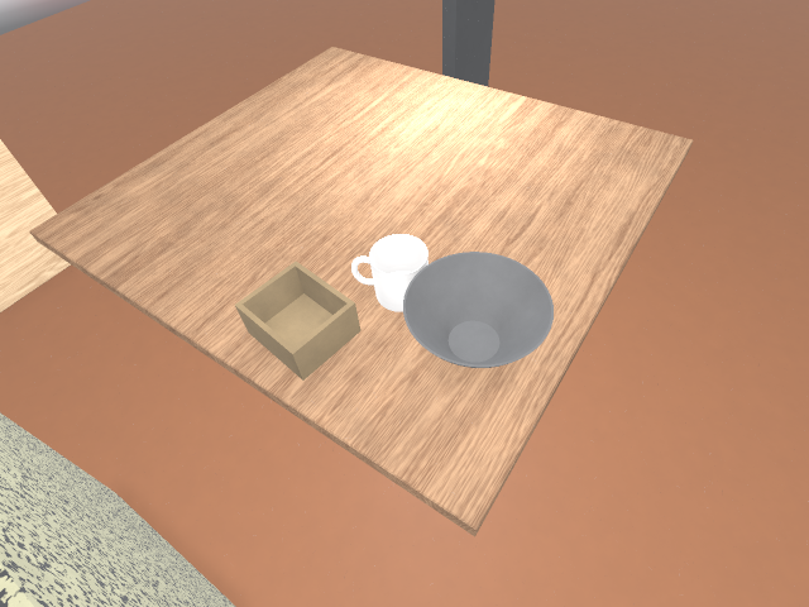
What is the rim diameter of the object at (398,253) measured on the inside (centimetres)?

8.4cm

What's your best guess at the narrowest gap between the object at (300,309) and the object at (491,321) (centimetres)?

7.4cm

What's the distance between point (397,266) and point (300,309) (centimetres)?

17.0cm

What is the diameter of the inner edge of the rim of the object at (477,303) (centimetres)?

19.1cm

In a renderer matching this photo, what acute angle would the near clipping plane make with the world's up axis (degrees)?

50°

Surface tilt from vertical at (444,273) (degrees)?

32°

